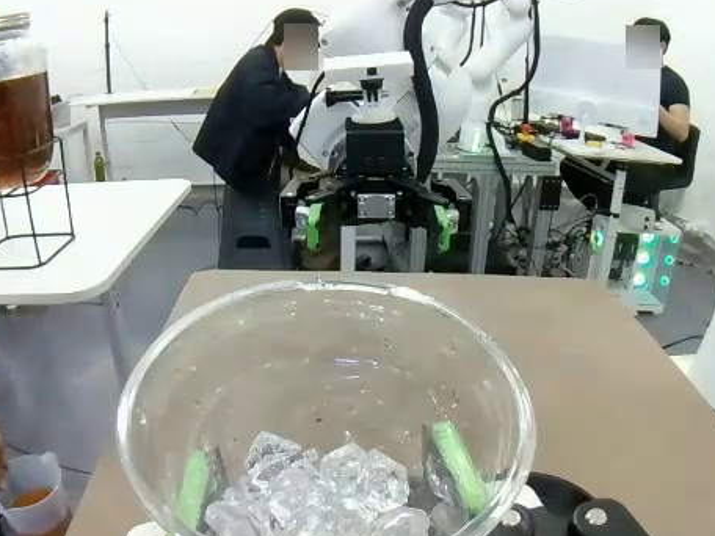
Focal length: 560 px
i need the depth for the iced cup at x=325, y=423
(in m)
0.166 metres
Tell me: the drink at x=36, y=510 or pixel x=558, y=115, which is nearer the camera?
the drink at x=36, y=510
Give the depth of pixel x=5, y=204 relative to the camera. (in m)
0.992 metres
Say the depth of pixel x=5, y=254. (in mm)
775 millimetres
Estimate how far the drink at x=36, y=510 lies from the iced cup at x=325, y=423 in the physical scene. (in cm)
128.6 centimetres
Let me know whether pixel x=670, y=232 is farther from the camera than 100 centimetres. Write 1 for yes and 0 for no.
1
